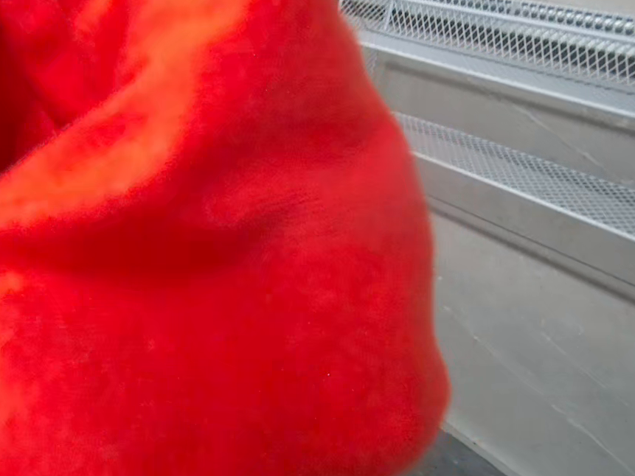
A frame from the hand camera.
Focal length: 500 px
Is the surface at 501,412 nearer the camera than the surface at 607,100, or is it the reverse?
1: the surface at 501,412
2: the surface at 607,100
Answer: 2
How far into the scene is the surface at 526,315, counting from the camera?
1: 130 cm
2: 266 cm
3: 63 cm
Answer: 3
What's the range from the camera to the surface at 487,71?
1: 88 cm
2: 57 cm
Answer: 2
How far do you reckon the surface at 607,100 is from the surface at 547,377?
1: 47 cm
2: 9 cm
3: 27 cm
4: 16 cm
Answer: 3
